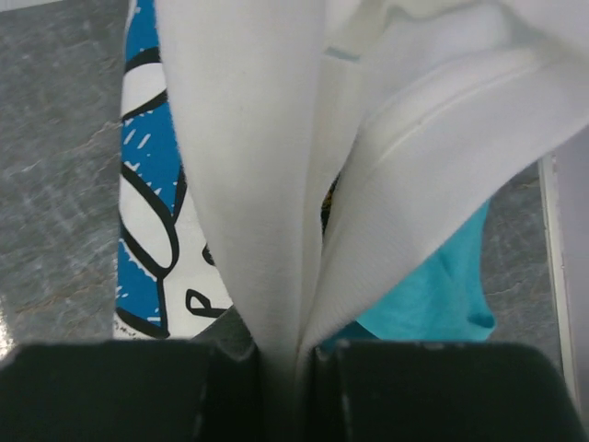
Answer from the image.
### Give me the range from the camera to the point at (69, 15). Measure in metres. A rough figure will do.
0.23

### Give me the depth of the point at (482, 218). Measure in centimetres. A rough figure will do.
27

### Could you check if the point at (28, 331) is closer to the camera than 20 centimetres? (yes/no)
no

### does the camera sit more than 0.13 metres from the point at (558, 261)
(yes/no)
yes

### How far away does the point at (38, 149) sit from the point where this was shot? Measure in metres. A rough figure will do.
0.24

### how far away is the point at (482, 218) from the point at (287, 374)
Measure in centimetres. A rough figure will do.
24

